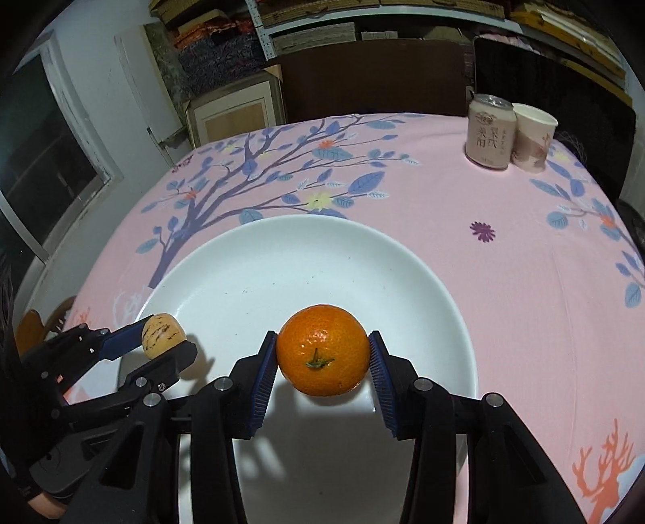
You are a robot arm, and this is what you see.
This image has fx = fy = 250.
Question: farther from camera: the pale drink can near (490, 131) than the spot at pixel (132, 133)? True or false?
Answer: False.

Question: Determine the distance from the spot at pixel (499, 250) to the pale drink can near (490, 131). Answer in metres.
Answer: 0.156 metres.

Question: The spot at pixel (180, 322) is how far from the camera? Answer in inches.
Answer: 7.6 inches.

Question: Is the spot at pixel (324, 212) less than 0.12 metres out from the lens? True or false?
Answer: False.

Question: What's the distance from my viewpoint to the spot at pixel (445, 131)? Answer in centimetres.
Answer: 31.3 centimetres.

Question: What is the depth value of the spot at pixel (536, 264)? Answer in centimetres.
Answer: 16.2 centimetres.

